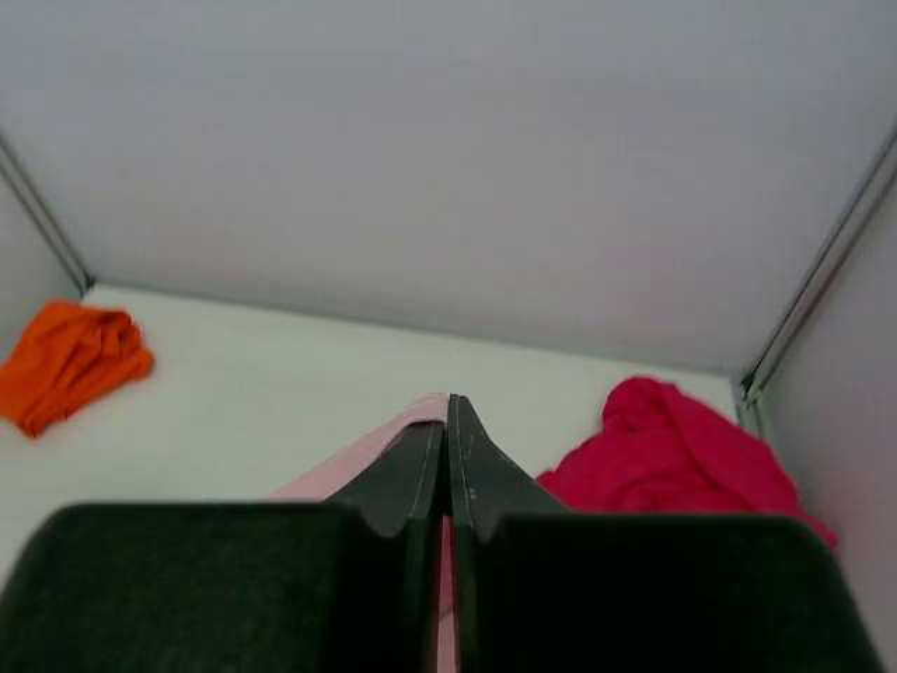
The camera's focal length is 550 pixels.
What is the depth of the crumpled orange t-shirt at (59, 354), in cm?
84.6
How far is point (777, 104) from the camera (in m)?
0.57
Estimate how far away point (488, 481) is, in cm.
8.8
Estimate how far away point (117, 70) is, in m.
0.70
